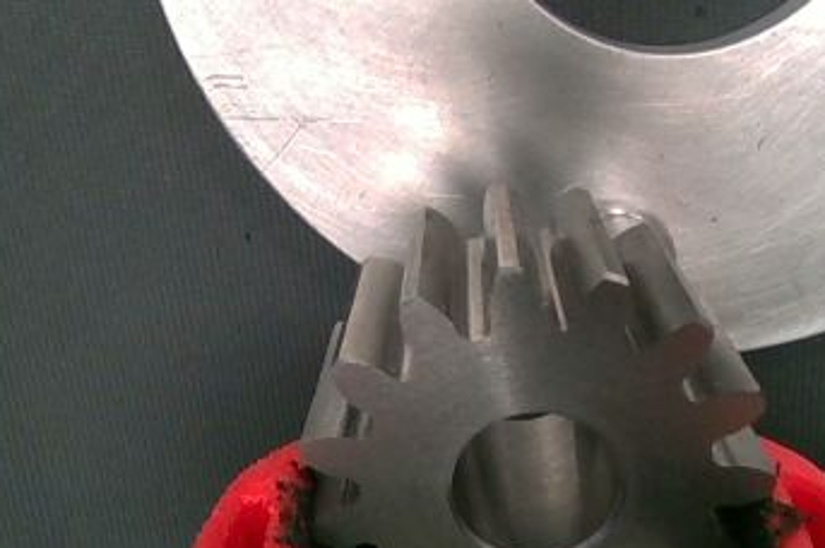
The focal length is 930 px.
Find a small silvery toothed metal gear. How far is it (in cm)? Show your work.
Pixel: (499, 517)
Opposite edges: (354, 547), (708, 320)
Span in pixels = sqrt((708 - 354)^2 + (547 - 320)^2) = 421 px
Actual span ≈ 3.8 cm
Depth = focal length * actual span / span in pixels = 930 * 3.8 / 421 = 8.4 cm
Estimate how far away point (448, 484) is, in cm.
8.2
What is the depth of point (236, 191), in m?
0.135
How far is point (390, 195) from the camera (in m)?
0.130
